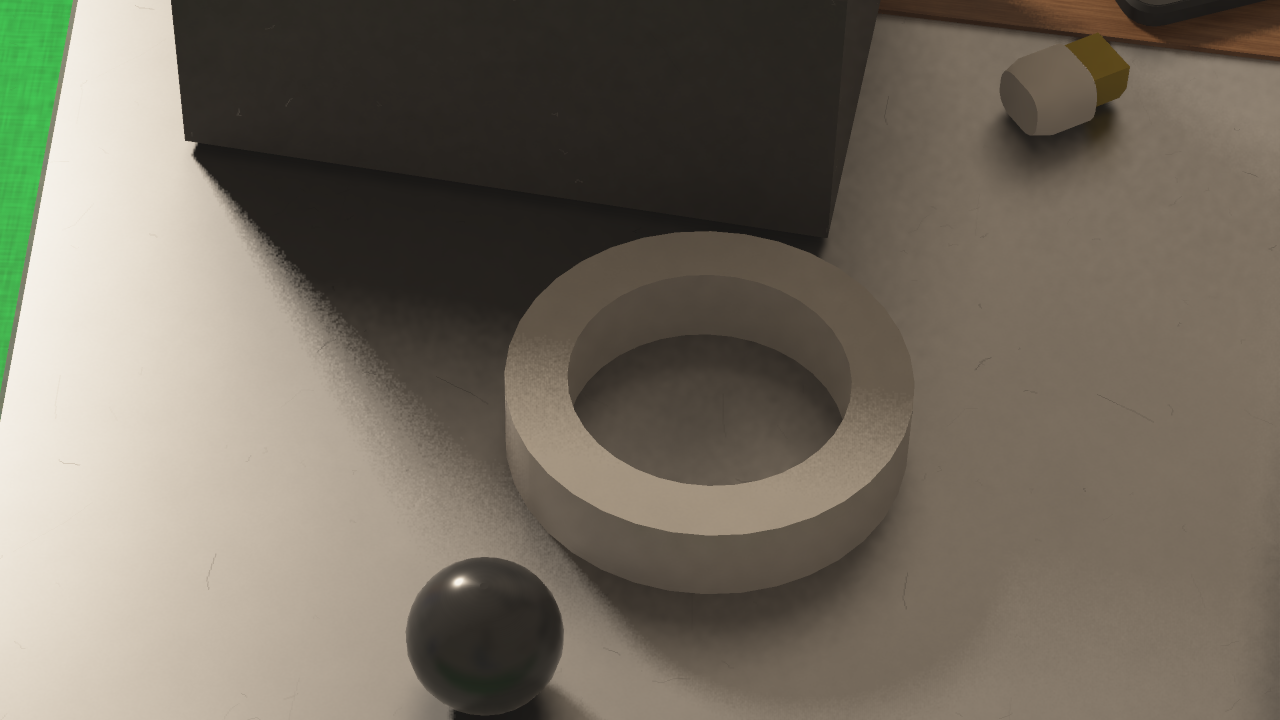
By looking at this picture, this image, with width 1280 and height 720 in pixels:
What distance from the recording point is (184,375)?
99.6 cm

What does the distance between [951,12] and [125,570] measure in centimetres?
31.8

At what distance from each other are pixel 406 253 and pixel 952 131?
0.548ft

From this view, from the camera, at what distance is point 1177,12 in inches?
43.04

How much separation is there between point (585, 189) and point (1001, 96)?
0.427 ft

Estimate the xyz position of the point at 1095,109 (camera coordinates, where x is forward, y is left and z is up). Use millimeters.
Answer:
(1062, -134, 73)

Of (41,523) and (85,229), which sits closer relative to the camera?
(41,523)

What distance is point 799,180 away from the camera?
101.8 cm

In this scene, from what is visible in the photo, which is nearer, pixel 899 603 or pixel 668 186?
pixel 899 603

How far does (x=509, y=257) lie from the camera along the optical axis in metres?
1.029

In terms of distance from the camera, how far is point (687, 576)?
94.3 centimetres

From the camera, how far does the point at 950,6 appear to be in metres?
1.101

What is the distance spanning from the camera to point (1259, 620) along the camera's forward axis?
3.101 feet

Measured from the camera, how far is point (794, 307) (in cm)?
98.9

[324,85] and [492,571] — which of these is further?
[324,85]

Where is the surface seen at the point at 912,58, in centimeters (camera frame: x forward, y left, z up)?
(108.8, -8.2, 9.1)

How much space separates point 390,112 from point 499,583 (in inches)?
7.31
